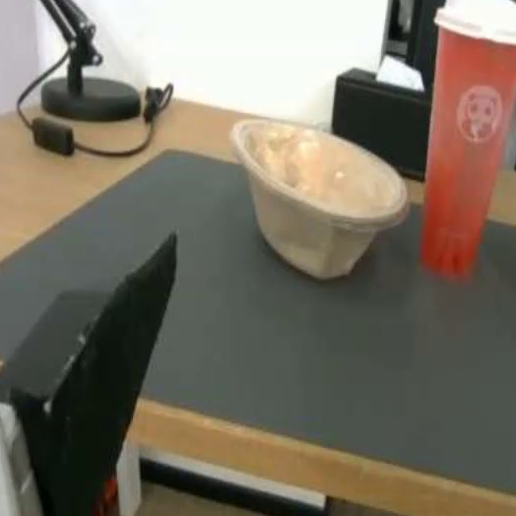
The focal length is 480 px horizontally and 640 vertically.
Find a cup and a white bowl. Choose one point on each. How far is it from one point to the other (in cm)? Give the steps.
Cup: pixel (487, 36), depth ≈ 38.4 cm
White bowl: pixel (350, 191), depth ≈ 49.5 cm
Offset in the image plane ≈ 13.3 cm
Depth offset = 49.5 - 38.4 = 11.1 cm
Distance = sqrt(offset in the image plane^2 + depth offset^2) = sqrt(13.3^2 + 11.1^2) = 17.3 cm
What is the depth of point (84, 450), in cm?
8.8
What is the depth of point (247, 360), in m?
0.328
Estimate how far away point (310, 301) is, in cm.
39.8
